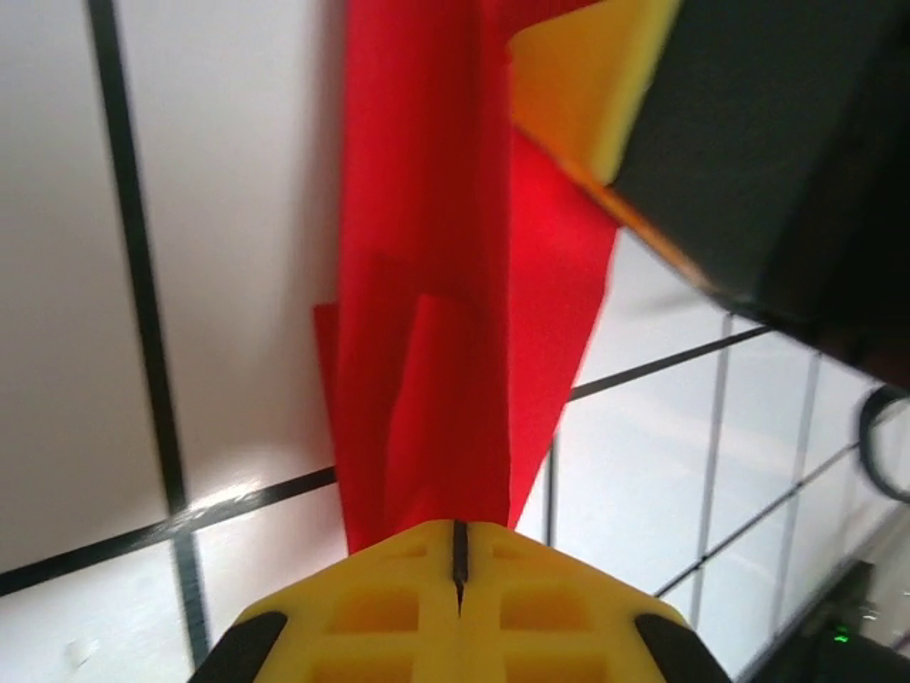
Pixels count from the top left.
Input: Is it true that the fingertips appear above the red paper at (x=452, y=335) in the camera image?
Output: no
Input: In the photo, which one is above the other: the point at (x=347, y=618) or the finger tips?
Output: the finger tips
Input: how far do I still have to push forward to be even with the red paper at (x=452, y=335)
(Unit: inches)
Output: 1.8 in
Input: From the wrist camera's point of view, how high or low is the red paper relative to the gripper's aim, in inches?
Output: up 0.7 in
